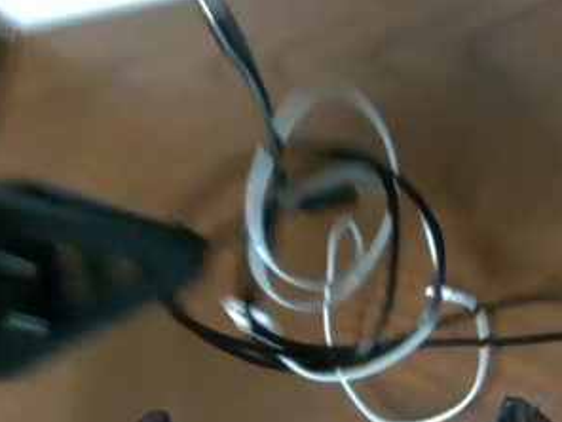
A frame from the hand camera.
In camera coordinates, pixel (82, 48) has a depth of 34 inches.
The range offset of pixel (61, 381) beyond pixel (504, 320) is 10 inches.
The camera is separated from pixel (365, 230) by 18 inches.
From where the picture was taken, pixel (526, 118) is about 16 inches away.
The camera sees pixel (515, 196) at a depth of 15 inches.
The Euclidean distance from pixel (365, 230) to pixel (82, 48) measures 23 inches.
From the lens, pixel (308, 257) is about 19 inches away.
